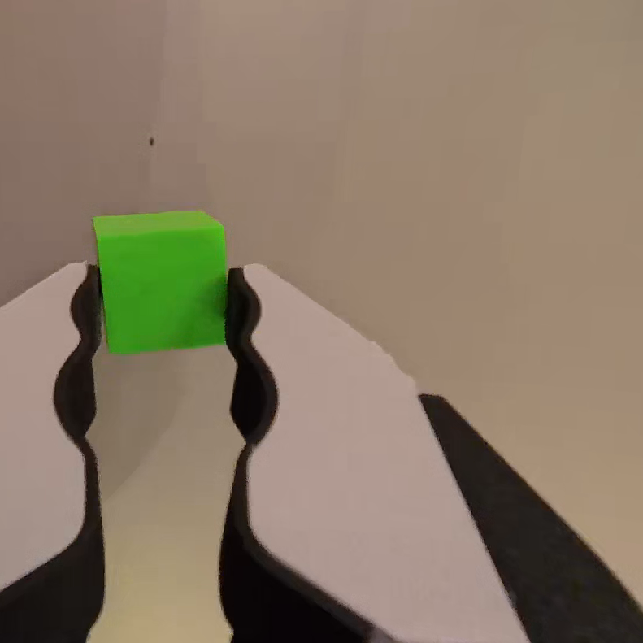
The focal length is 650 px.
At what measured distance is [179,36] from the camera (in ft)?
0.60

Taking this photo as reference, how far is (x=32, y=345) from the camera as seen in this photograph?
0.09m

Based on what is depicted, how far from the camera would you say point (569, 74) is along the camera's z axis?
235mm

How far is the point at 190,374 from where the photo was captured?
20.1 cm

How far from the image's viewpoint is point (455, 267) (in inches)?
9.13

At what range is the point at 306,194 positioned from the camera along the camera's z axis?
0.21 meters

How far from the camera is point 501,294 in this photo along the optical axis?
241 mm
